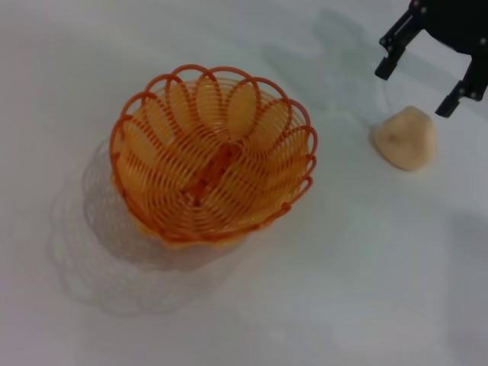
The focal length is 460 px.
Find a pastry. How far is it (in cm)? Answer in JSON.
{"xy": [405, 138], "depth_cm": 43.4}
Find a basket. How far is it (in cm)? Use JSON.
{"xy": [213, 156], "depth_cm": 35.5}
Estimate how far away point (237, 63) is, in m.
0.464
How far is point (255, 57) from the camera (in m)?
0.482
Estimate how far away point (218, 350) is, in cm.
27.2
